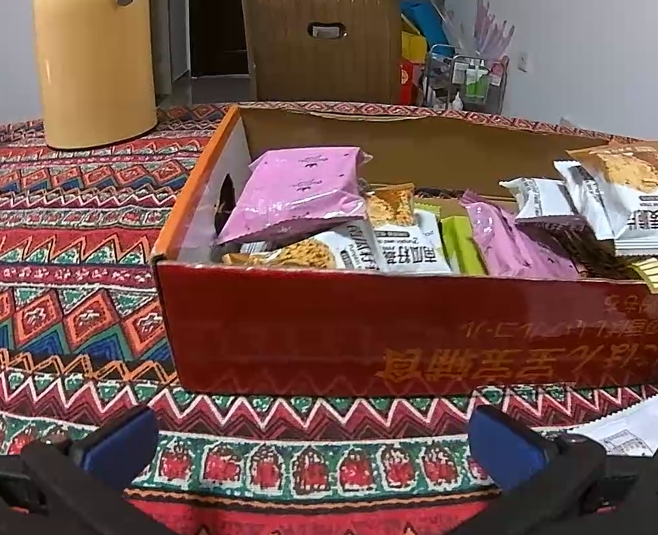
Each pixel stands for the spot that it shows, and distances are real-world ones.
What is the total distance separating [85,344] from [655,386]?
1.008 ft

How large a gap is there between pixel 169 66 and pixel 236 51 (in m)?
0.81

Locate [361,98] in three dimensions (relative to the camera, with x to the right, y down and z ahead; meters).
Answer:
(0.081, -0.414, 1.142)

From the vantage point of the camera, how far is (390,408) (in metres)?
0.21

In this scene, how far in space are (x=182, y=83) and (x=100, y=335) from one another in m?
4.39

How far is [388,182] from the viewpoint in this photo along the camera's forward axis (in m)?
0.40

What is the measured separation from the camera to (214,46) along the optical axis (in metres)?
4.29

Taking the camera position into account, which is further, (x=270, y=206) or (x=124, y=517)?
(x=270, y=206)

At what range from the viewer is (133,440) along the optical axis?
0.382ft

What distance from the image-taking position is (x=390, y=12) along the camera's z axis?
1.09m

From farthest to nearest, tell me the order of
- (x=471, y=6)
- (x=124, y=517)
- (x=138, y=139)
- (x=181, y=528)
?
(x=471, y=6)
(x=138, y=139)
(x=181, y=528)
(x=124, y=517)

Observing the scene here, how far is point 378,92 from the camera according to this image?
1149 mm

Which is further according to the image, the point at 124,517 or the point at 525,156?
the point at 525,156

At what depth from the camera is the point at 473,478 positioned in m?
0.18

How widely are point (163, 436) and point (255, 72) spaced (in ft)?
3.29

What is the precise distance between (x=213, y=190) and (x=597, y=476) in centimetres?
22.4

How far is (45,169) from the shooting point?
1.414ft

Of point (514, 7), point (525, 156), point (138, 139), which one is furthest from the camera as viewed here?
point (514, 7)

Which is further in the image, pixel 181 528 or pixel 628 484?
pixel 181 528

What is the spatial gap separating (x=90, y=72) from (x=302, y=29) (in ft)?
2.36

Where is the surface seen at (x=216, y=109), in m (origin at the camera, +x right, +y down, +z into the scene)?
(-0.143, -0.203, 0.593)

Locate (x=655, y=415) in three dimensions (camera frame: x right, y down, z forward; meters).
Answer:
(0.148, 0.065, 0.177)

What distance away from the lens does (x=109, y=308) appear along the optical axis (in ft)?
0.83
